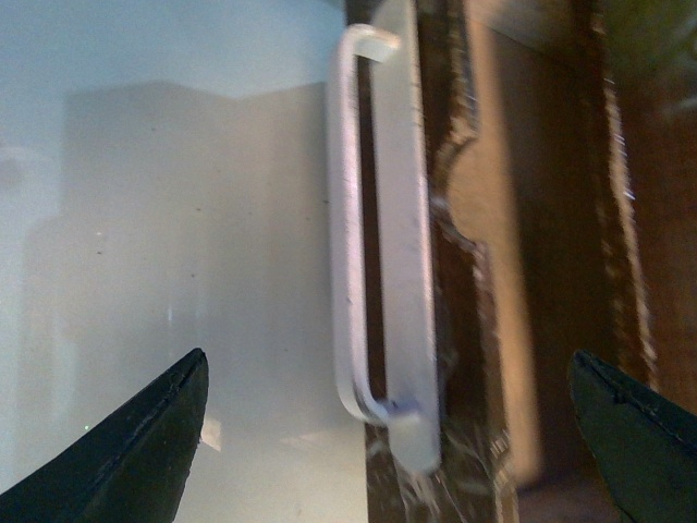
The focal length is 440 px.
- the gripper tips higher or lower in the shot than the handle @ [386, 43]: lower
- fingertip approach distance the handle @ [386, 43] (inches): 6
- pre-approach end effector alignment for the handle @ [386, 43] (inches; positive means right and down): 0, -2
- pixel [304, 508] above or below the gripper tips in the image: below
